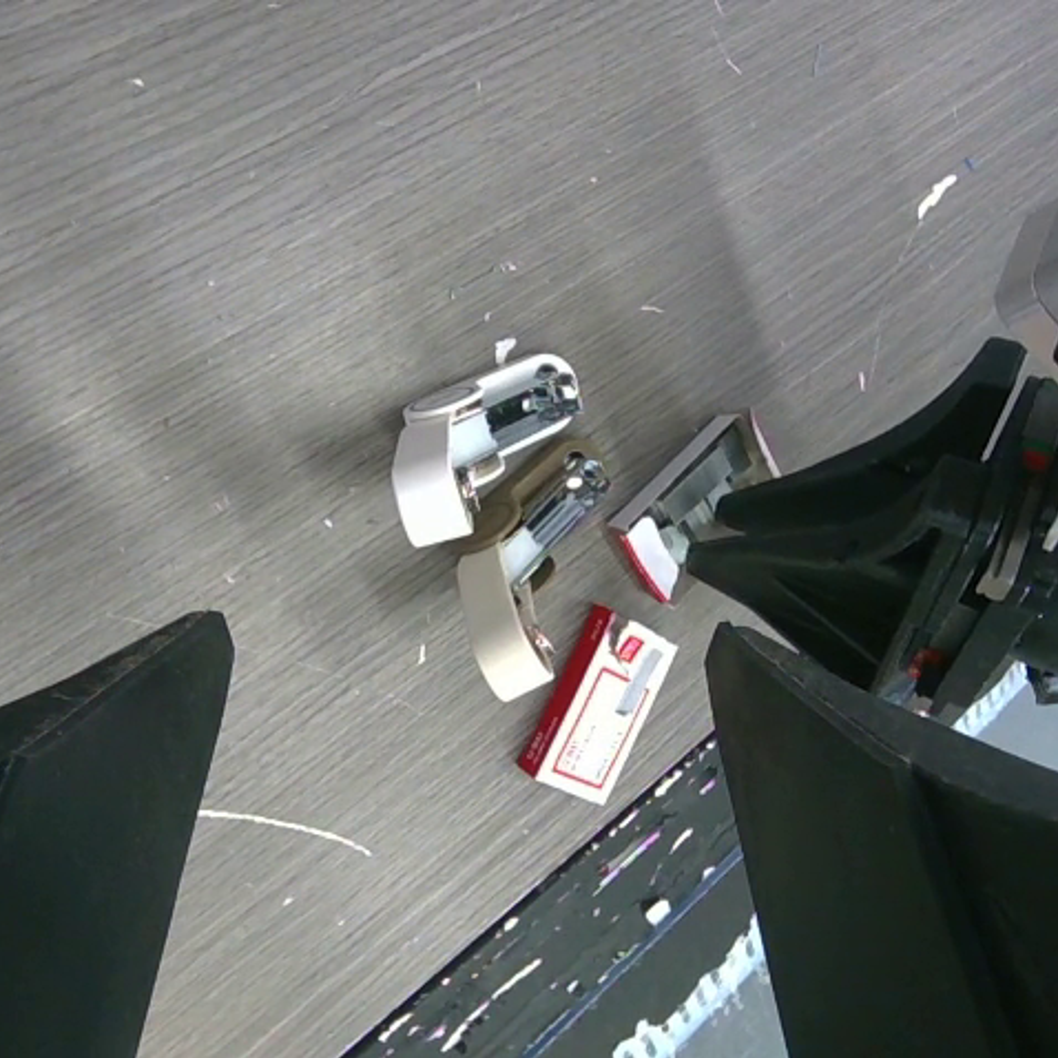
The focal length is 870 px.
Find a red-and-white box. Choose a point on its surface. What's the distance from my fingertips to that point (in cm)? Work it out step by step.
Where the fingertips would meet: at (465, 633), depth ≈ 14.9 cm
Red-and-white box: at (614, 676), depth ≈ 32.1 cm
Forward = object depth − fingertip depth = 32.1 − 14.9 = 17.2 cm
Right of the fingertips ≈ 5.2 cm
Down from the fingertips ≈ 3.5 cm
Distance = √(forward² + right² + down²) = √(17.2² + 5.2² + 3.5²) = 18.3 cm
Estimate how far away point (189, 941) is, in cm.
27.4
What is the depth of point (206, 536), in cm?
25.5
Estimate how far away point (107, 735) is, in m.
0.100
